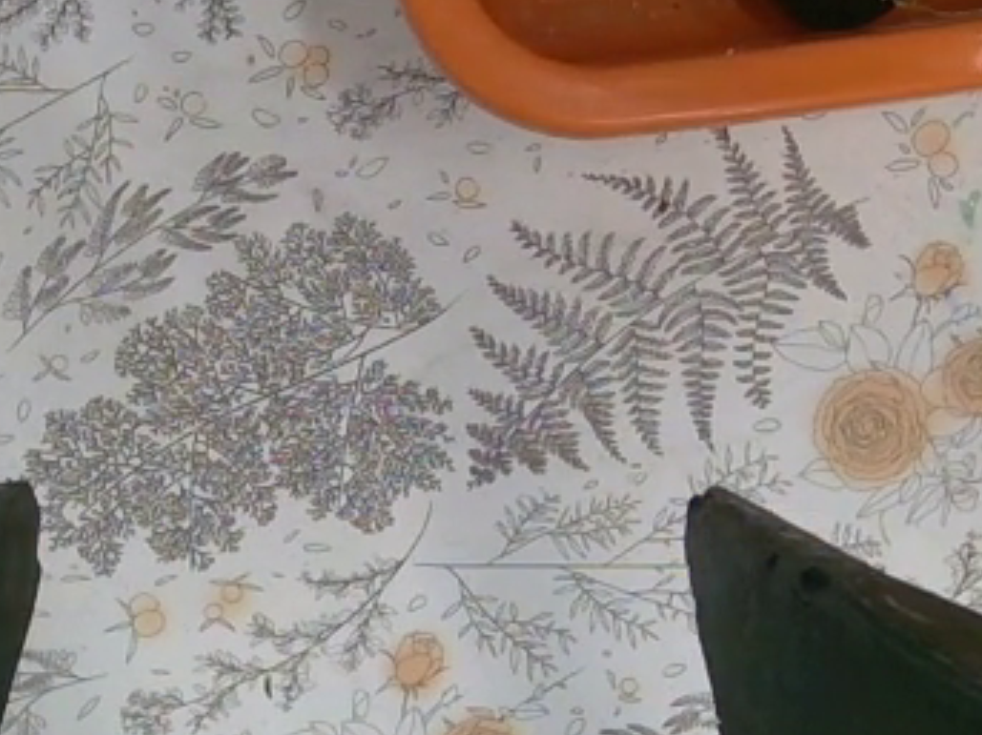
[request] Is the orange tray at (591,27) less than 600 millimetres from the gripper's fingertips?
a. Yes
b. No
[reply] a
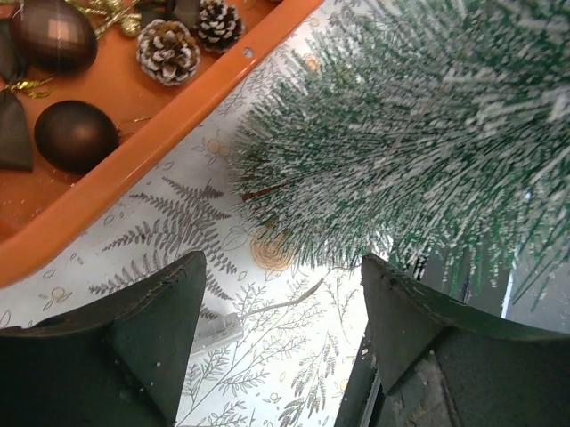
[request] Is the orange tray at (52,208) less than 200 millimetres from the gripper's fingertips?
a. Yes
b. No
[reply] a
